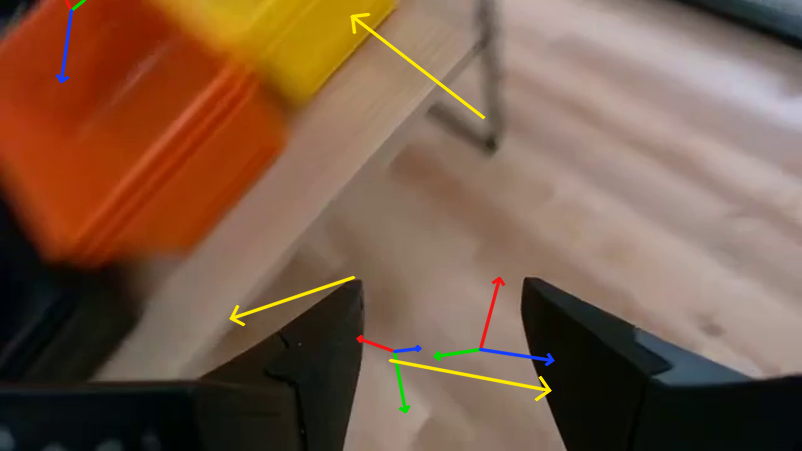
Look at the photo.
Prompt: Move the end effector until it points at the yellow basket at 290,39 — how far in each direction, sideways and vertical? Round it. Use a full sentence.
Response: Pointing the fingers straight at the yellow basket at 290,39 calls for a shift of 7 centimeters to the left and 7 centimeters up.

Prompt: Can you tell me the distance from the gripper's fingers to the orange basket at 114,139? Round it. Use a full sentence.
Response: The separation between the fingertips and the orange basket at 114,139 measures 27 centimeters.

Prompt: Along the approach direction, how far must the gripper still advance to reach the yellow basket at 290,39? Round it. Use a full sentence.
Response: Moving straight along its axis, the tool tip reaches the level of the yellow basket at 290,39 after 13 centimeters.

